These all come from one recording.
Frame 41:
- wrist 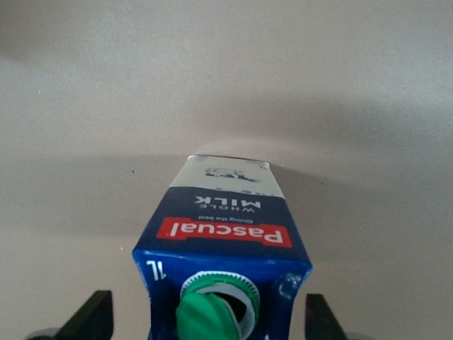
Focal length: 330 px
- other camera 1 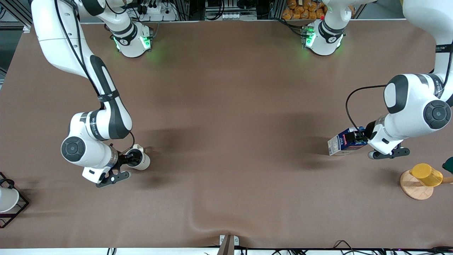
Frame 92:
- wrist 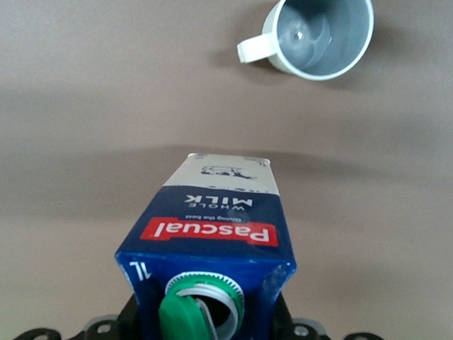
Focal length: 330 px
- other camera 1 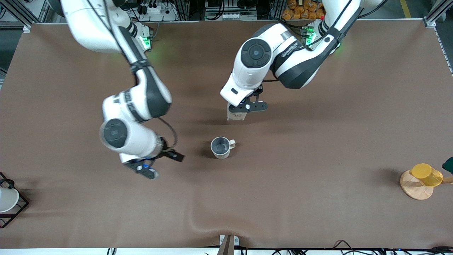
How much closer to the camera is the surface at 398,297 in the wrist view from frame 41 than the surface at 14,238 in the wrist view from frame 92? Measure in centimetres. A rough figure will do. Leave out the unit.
8
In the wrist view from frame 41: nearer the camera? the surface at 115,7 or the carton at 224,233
carton at 224,233
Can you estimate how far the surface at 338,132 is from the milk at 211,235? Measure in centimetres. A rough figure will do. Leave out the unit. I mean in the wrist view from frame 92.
30
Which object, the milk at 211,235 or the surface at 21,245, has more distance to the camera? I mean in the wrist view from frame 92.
surface at 21,245
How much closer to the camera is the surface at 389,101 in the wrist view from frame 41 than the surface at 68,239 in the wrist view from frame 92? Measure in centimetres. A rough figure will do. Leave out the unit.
13
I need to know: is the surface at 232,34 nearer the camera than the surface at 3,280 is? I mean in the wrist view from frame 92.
Yes.
